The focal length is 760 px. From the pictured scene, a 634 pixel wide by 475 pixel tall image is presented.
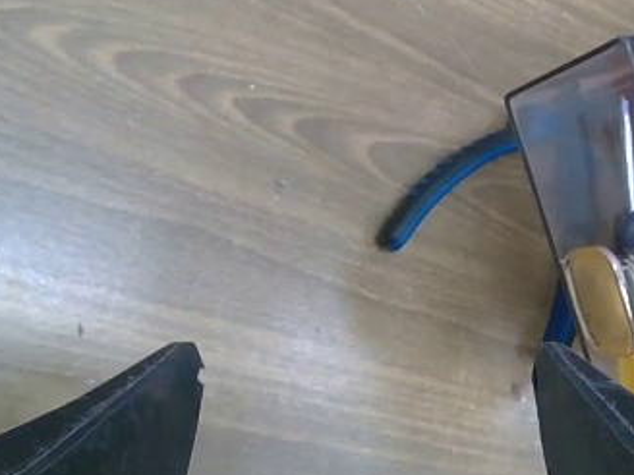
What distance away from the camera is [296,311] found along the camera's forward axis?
323 millimetres

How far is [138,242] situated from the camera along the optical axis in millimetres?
304

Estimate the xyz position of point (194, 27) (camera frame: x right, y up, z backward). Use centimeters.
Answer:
(-5.0, 8.6, -32.2)

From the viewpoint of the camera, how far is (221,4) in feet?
1.073

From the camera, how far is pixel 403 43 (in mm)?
356

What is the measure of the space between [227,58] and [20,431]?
0.245 m

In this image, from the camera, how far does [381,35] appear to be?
0.352 metres

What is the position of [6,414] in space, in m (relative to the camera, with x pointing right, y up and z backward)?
(-0.111, -0.064, -0.281)

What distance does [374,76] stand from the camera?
0.348 metres

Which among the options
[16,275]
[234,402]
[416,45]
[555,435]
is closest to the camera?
[555,435]

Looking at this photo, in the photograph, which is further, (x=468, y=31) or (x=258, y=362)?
(x=468, y=31)

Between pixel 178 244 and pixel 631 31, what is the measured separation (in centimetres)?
27.6

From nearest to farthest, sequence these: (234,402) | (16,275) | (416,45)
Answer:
(16,275) → (234,402) → (416,45)

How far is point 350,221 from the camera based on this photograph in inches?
13.24

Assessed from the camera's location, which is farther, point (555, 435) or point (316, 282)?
point (316, 282)

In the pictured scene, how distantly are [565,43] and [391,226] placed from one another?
0.147m

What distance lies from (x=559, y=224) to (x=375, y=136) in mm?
106

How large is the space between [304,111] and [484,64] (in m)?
0.100

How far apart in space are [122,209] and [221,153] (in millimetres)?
46

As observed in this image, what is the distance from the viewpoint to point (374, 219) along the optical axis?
1.116 ft

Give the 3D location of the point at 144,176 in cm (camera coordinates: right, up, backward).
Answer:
(-6.8, 2.4, -30.8)

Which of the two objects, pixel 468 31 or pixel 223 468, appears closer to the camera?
pixel 223 468

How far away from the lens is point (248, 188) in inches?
12.67
